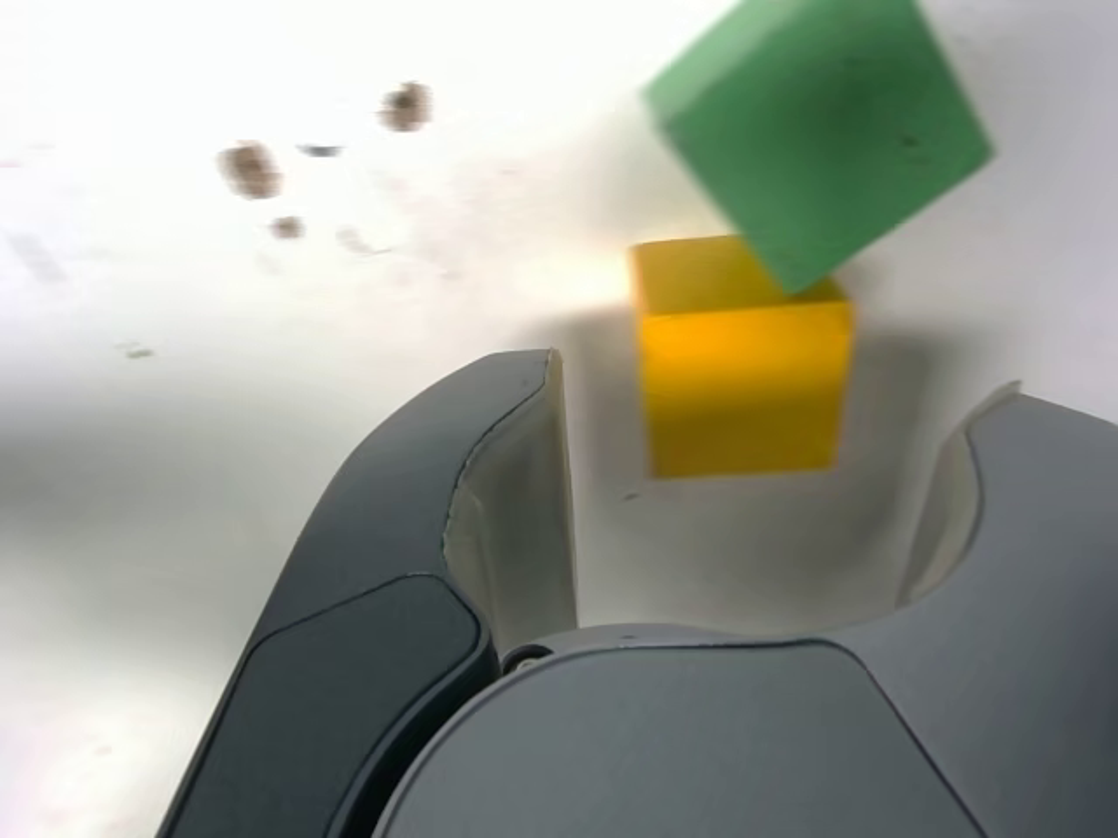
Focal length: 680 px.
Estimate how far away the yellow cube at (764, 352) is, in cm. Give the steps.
True size: about 4.0 cm
Endpoints: (641, 361), (849, 347)
Size in pixels = sqrt((849 - 641)^2 + (361 - 347)^2) = 208 px
Distance = focal length * true size / size in pixels = 680 * 4.0 / 208 = 13.1 cm
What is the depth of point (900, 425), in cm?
18.8
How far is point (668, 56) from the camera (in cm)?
13.9
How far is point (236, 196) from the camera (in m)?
0.158
